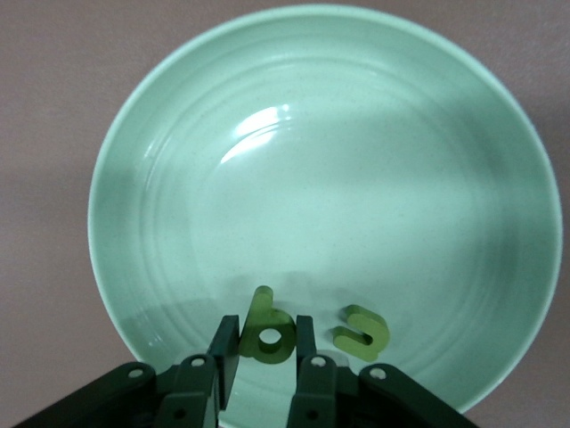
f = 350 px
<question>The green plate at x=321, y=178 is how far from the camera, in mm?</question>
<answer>160mm from the camera.</answer>
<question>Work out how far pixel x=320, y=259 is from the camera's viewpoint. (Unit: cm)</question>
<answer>I'd say 17.1cm.</answer>
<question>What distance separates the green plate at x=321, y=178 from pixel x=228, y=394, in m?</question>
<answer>0.099m or so.</answer>
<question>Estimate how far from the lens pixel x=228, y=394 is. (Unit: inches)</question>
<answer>5.3in or so.</answer>
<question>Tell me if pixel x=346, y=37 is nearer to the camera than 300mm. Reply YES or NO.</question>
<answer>YES</answer>
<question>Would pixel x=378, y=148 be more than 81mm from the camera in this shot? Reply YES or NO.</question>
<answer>YES</answer>
